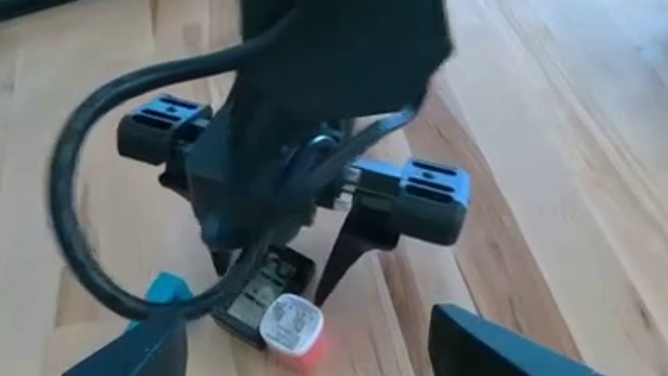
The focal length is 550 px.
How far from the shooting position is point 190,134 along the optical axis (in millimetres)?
299

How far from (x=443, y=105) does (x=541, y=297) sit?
6.20 inches

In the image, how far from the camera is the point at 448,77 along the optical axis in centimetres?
43.2

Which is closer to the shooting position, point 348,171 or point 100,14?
point 348,171

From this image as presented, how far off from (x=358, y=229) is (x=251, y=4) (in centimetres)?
14.4

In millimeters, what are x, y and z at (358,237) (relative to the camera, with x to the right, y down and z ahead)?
(12, 26, 289)

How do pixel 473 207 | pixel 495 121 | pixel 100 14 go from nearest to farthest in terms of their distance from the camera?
pixel 473 207 → pixel 495 121 → pixel 100 14

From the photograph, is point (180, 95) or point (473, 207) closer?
point (473, 207)

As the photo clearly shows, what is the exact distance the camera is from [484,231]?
353 mm

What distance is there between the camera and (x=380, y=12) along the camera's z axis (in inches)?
6.88

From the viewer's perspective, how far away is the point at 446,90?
424 mm

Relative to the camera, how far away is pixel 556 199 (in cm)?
36.3

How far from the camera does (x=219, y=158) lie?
0.749 ft

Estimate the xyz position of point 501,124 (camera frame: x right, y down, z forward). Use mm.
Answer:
(114, -43, 402)

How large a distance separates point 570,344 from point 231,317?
18.8 cm

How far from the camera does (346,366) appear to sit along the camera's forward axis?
308mm

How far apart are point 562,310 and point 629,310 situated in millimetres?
35

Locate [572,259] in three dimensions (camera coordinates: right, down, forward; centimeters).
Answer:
(13.8, 4.3, 33.7)

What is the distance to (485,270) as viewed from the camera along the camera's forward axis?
337 millimetres

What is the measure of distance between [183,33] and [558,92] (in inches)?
12.21

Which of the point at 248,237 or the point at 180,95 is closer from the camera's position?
the point at 248,237

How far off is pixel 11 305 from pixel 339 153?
258 mm

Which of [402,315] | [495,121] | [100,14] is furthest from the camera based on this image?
[100,14]
